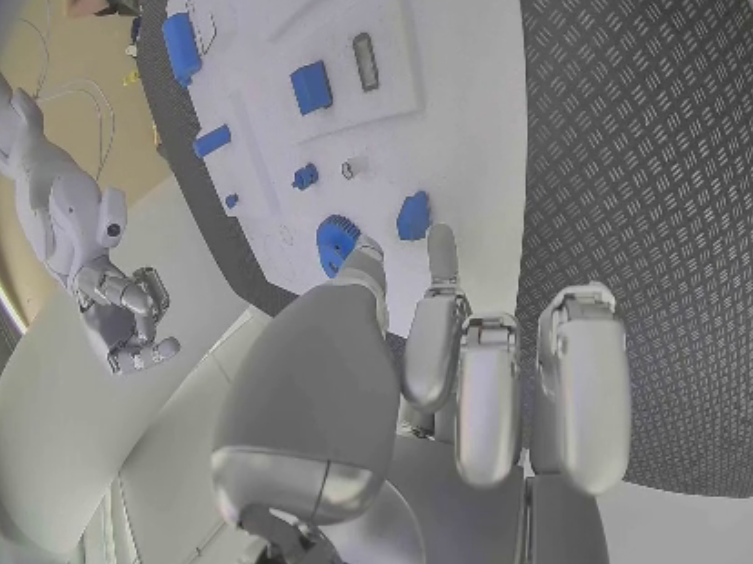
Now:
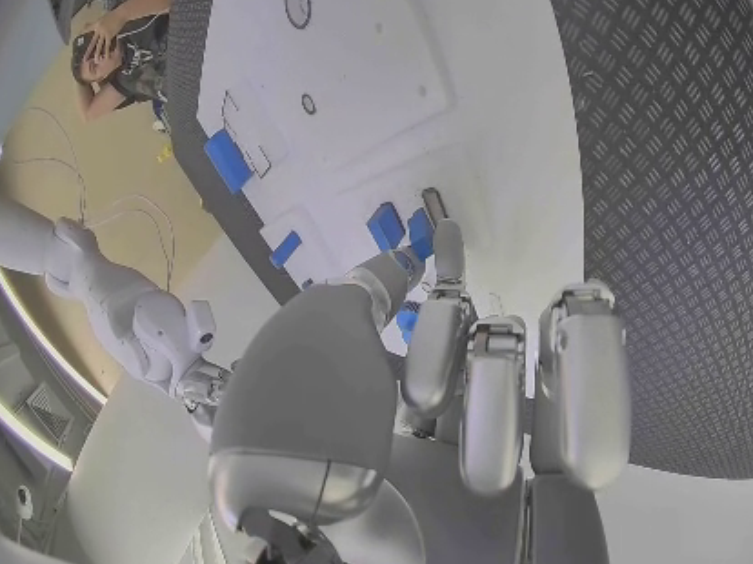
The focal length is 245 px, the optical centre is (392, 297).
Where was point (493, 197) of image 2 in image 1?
[426, 44]
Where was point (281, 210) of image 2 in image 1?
[217, 97]
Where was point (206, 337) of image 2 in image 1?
[113, 228]
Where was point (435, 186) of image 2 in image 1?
[368, 32]
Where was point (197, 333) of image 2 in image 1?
[105, 222]
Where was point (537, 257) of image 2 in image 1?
[471, 124]
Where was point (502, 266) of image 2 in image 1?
[431, 140]
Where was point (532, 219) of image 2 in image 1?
[467, 70]
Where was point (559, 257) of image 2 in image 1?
[497, 123]
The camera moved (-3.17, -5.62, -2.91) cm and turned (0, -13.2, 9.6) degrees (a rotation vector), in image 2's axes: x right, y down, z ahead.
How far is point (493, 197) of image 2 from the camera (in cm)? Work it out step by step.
In image 1: (426, 44)
Lens distortion: too large to triangulate
Depth ≈ 11.6 cm
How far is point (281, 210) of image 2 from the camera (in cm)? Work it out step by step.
In image 1: (217, 97)
Lens distortion: too large to triangulate
Depth ≈ 26.7 cm
